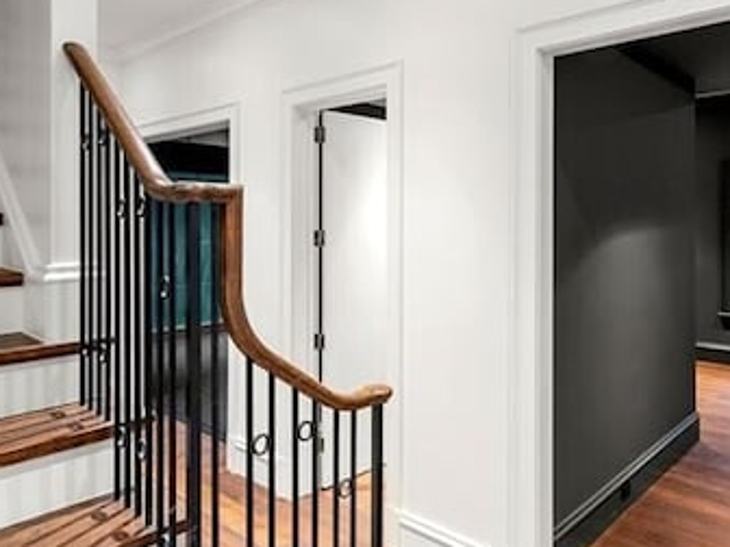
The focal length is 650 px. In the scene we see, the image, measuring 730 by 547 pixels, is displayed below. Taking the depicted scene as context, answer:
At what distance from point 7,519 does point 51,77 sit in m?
1.26

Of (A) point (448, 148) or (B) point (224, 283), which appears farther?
(A) point (448, 148)

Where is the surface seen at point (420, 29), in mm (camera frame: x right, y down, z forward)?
(252, -1087, 2770)

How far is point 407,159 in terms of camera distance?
9.42 feet

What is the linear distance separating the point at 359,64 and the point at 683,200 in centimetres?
251

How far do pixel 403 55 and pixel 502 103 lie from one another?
0.62 m

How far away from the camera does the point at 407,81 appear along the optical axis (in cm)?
285

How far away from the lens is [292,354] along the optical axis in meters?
3.67

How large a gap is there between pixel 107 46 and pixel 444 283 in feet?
12.0

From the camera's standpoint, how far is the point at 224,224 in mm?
1478

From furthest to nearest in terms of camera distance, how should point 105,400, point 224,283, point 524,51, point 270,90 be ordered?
point 270,90
point 524,51
point 105,400
point 224,283

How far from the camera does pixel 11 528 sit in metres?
1.76

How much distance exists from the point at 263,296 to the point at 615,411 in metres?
2.03

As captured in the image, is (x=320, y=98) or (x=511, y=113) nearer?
(x=511, y=113)

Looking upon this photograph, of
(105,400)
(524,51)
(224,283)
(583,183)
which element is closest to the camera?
(224,283)

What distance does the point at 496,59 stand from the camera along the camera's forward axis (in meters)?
2.48

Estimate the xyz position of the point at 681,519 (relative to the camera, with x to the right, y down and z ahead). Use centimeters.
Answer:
(164, 126, 330)

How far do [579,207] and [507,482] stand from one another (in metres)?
1.26

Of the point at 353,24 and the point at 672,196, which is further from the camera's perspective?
the point at 672,196

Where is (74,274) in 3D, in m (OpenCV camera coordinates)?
(-0.89, -0.01, 2.11)

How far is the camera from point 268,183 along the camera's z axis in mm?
3724

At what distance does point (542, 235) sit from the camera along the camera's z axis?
2.41m

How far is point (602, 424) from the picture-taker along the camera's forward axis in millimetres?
3220
